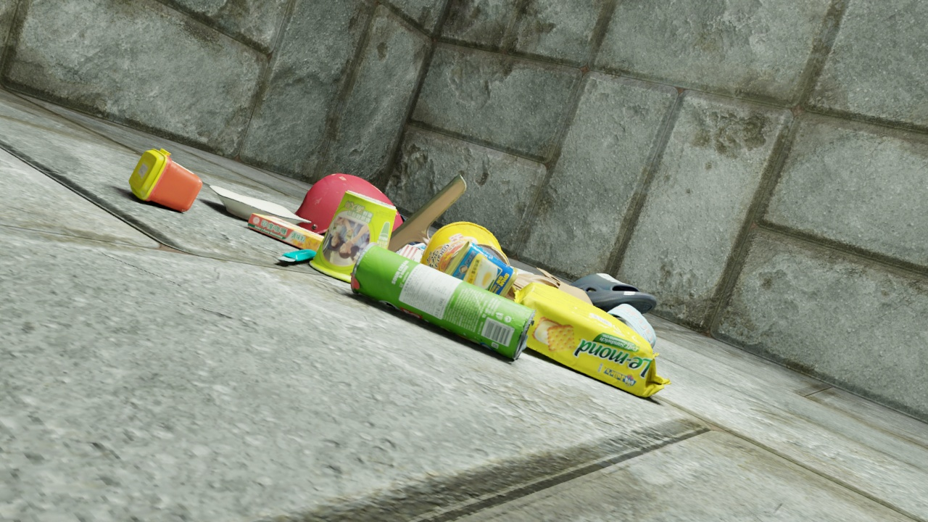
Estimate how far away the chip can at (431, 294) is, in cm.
84.8
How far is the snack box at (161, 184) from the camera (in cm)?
102.1
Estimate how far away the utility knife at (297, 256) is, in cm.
97.1
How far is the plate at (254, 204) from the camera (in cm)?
125.5
